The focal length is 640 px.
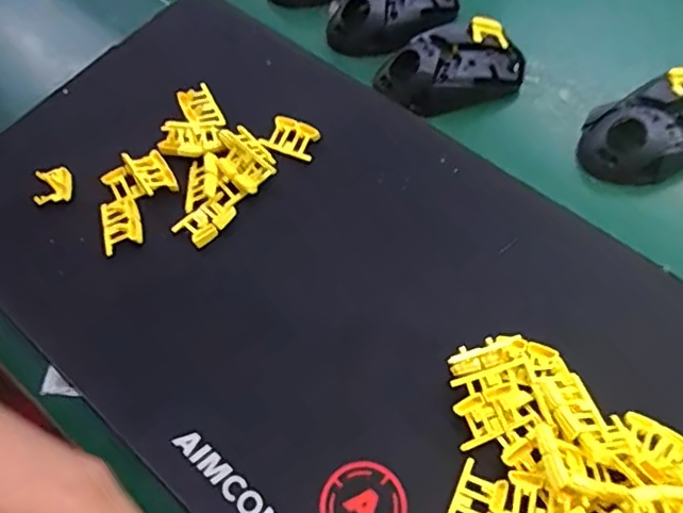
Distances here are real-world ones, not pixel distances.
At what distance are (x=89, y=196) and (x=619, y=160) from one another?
38.2 cm

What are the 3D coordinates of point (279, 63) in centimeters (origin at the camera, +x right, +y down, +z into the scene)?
(-5.2, -16.0, 53.0)

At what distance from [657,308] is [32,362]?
40.4 cm

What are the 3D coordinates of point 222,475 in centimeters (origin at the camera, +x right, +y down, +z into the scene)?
(-6.9, 12.7, 37.0)

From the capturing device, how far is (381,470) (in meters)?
0.363

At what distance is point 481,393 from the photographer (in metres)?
0.367

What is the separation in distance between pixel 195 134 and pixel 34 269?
0.149 metres

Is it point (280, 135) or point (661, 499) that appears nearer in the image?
point (661, 499)

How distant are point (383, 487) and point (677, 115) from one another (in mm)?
324

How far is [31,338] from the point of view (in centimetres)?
41.8

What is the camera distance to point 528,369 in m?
0.376

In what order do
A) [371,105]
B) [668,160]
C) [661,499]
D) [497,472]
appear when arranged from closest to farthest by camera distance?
1. [661,499]
2. [497,472]
3. [668,160]
4. [371,105]

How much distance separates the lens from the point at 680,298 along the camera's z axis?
407mm

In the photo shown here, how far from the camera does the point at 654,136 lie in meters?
0.438

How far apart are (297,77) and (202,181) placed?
0.131 m

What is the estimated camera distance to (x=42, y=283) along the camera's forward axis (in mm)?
439

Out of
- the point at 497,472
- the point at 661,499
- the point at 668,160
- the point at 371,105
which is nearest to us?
the point at 661,499

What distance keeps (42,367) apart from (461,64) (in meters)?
0.365

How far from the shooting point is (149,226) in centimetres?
45.6

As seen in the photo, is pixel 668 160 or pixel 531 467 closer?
pixel 531 467

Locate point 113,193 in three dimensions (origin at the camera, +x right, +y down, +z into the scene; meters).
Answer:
(-0.169, -0.047, 0.472)

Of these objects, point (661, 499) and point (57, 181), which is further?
point (57, 181)

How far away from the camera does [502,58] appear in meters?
0.502
